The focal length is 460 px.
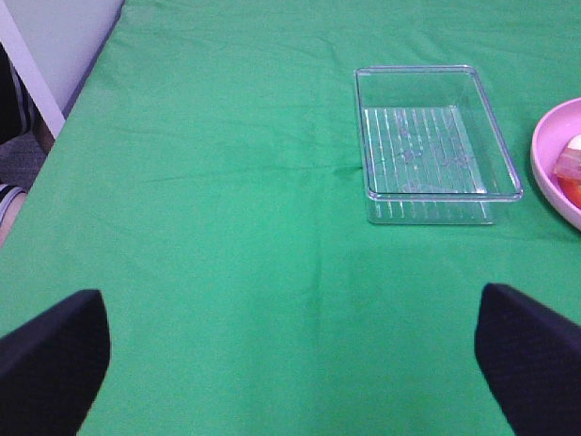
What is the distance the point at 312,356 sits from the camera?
367mm

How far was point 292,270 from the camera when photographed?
412mm

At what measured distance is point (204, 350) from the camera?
1.217 ft

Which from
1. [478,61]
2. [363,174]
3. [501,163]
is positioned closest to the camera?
[501,163]

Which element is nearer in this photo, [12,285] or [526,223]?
[12,285]

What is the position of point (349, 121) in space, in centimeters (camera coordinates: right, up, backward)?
(6.8, 11.1, -53.1)

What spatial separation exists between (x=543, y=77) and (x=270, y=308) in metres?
0.453

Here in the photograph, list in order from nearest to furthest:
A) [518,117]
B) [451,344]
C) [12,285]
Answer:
[451,344], [12,285], [518,117]

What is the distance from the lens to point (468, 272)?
0.409 meters

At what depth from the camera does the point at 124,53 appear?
621mm

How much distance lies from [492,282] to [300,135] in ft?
0.814

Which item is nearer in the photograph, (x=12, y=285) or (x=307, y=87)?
(x=12, y=285)

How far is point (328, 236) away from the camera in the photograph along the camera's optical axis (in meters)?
0.434

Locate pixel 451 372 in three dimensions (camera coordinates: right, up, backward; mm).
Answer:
(122, -116, -358)

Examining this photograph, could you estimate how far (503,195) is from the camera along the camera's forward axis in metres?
0.400

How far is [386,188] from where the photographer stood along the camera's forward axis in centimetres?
46.9

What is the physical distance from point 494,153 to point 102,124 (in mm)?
426

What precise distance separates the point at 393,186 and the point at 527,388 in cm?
37.9

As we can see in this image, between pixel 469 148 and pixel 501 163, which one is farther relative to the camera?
pixel 469 148

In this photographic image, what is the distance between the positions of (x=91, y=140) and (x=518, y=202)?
454mm

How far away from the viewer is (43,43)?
0.535 metres

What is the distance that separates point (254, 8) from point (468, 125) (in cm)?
37.2

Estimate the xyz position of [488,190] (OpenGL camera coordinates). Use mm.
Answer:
(198, 27, -465)
